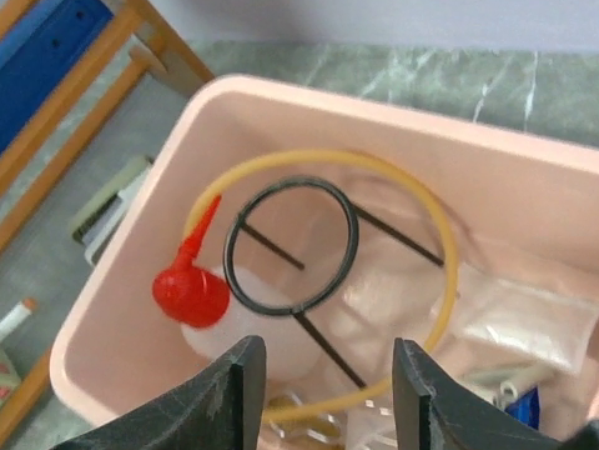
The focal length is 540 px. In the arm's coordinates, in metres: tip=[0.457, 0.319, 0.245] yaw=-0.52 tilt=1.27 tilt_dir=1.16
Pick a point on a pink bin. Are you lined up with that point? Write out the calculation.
Pink bin: at (590, 211)
Spot straight below the gripper: (465, 438)
Gap right in the picture ≈ 0.085 m
Gap up in the picture ≈ 0.090 m
Picture right, in the arm's axes = (cos(yaw), sin(yaw)) = (cos(-0.52), sin(-0.52)) = (0.868, -0.497)
Picture up, in the arm's axes = (-sin(yaw), cos(yaw)) = (0.497, 0.868)
Move = gap right * picture right + gap up * picture up = 0.085 * (0.868, -0.497) + 0.090 * (0.497, 0.868) = (0.119, 0.036) m
Goal = tip + move = (0.457, 0.319) + (0.119, 0.036) = (0.576, 0.355) m
Distance to move = sqrt(0.119^2 + 0.036^2) = 0.124 m
Lined up (within 0.02 m)? 0.124 >= 0.02, so no
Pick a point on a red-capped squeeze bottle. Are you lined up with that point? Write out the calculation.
Red-capped squeeze bottle: at (190, 289)
Spot straight below the gripper: (465, 438)
Gap right in the picture ≈ -0.117 m
Gap up in the picture ≈ 0.068 m
Picture right, in the arm's axes = (cos(yaw), sin(yaw)) = (cos(-0.52), sin(-0.52)) = (0.868, -0.497)
Picture up, in the arm's axes = (-sin(yaw), cos(yaw)) = (0.497, 0.868)
Move = gap right * picture right + gap up * picture up = -0.117 * (0.868, -0.497) + 0.068 * (0.497, 0.868) = (-0.068, 0.117) m
Goal = tip + move = (0.457, 0.319) + (-0.068, 0.117) = (0.389, 0.436) m
Distance to move = sqrt((-0.068)^2 + 0.117^2) = 0.135 m
Lined up (within 0.02 m)? 0.135 >= 0.02, so no
